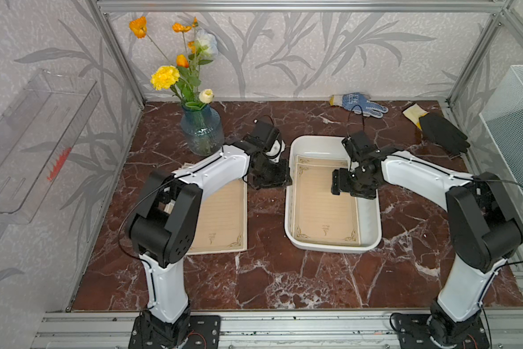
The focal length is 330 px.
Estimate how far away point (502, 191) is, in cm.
51.5
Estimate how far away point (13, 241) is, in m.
0.699
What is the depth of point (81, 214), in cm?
92.6
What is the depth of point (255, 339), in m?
0.746
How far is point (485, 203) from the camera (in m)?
0.548
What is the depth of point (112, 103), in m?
1.096
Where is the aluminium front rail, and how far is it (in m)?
(55, 334), 0.766 m
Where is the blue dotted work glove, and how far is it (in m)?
(353, 102), 1.203 m
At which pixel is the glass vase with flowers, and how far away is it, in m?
(203, 131), 0.998 m
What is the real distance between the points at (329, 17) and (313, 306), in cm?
81.3
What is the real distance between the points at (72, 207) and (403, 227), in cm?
91.2
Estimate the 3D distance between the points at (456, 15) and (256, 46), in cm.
63.9
